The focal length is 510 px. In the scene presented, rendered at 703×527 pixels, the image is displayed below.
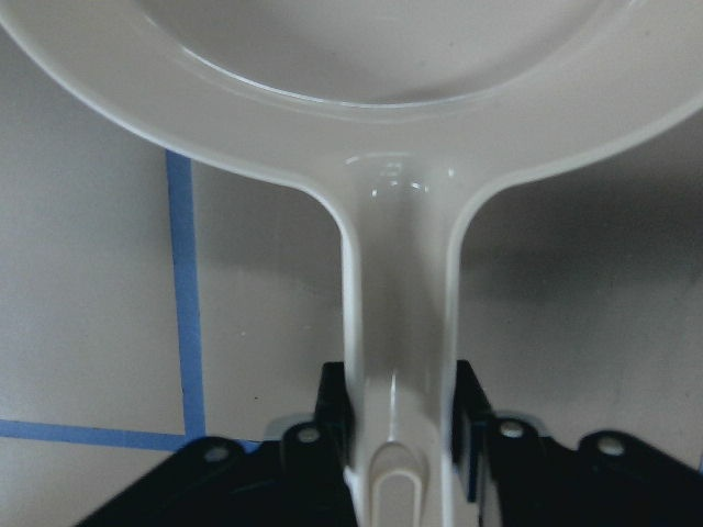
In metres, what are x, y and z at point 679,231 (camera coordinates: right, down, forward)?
(0.125, -0.012, 0.200)

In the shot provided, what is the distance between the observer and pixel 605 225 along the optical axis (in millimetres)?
201

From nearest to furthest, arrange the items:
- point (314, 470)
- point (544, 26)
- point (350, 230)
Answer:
point (314, 470)
point (350, 230)
point (544, 26)

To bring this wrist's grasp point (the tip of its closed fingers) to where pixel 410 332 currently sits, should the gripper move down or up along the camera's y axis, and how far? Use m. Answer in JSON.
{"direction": "up", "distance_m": 0.019}

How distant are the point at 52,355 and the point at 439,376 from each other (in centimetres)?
18.5

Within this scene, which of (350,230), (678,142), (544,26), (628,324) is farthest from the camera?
(628,324)

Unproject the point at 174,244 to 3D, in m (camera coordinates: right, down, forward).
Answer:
(-0.077, -0.007, 0.212)

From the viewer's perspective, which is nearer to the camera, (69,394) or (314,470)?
(314,470)

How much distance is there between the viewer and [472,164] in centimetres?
13.7

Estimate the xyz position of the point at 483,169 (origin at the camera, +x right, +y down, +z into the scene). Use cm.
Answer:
(3.2, -2.4, 13.3)

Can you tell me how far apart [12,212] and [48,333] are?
0.181 ft

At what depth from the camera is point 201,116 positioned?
14.0 centimetres

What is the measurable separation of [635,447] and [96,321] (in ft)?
0.691

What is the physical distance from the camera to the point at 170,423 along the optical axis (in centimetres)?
24.0

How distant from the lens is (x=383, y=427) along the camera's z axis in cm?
14.4

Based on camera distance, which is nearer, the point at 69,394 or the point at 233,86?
the point at 233,86

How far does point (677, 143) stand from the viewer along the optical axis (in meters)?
0.191

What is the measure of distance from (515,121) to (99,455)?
0.783 ft

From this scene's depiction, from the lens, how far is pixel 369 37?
16.5 centimetres

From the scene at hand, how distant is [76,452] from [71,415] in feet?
0.070

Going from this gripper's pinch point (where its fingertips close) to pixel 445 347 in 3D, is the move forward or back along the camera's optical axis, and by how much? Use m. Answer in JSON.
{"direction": "back", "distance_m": 0.020}

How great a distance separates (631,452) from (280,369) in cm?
15.6

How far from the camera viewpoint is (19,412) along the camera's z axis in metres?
0.242

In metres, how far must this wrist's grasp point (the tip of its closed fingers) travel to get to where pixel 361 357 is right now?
0.028

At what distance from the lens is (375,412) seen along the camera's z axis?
0.143m

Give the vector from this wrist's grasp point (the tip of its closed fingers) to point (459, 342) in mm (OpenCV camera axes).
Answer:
(31, -4, 61)

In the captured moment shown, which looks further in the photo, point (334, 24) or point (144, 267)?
point (144, 267)
